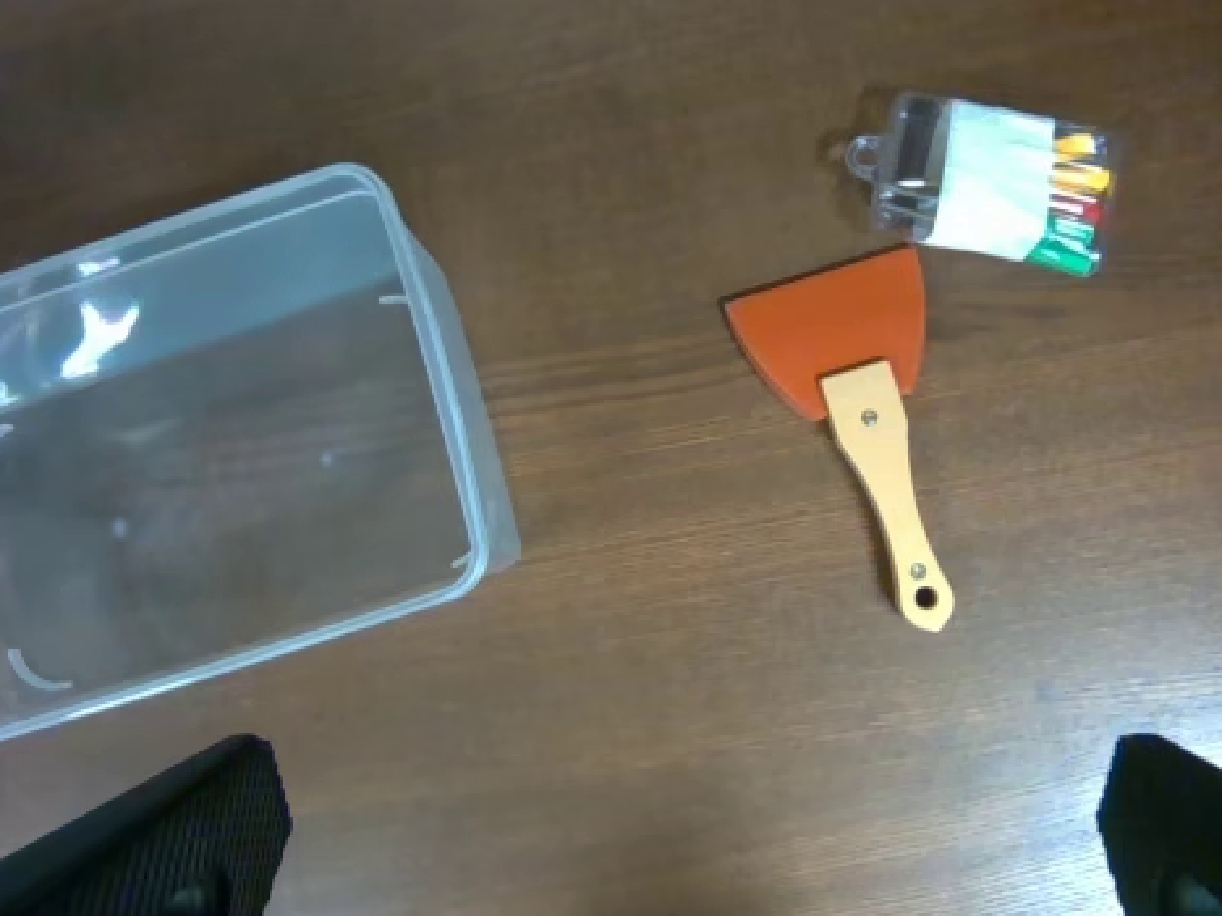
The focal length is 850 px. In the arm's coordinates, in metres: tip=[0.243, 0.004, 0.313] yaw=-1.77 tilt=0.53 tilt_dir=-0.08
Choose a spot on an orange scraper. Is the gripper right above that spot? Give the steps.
Orange scraper: pixel (830, 328)
Spot straight below the gripper: (729, 605)
Gap right in the image: about 0.050 m
Gap up in the image: about 0.137 m
Image right, in the arm's axes = (cos(yaw), sin(yaw)) = (cos(-1.77), sin(-1.77)) = (-0.198, -0.980)
Image up, in the arm's axes = (-sin(yaw), cos(yaw)) = (0.980, -0.198)
Move = gap right * image right + gap up * image up = 0.050 * (-0.198, -0.980) + 0.137 * (0.980, -0.198) = (0.124, -0.076) m
Goal = tip + move = (0.243, 0.004) + (0.124, -0.076) = (0.367, -0.072) m
Length of the move = sqrt(0.124^2 + (-0.076)^2) = 0.145 m
Lined up (within 0.02 m)? 0.145 >= 0.02, so no
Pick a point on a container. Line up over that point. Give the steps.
Container: pixel (174, 440)
Spot straight below the gripper: (729, 605)
Gap right in the image: about -0.294 m
Gap up in the image: about 0.083 m
Image right, in the arm's axes = (cos(yaw), sin(yaw)) = (cos(-1.77), sin(-1.77)) = (-0.198, -0.980)
Image up, in the arm's axes = (-sin(yaw), cos(yaw)) = (0.980, -0.198)
Move = gap right * image right + gap up * image up = -0.294 * (-0.198, -0.980) + 0.083 * (0.980, -0.198) = (0.140, 0.272) m
Goal = tip + move = (0.243, 0.004) + (0.140, 0.272) = (0.383, 0.276) m
Length of the move = sqrt(0.140^2 + 0.272^2) = 0.306 m
Lined up before moving (within 0.02 m)? 0.306 >= 0.02, so no
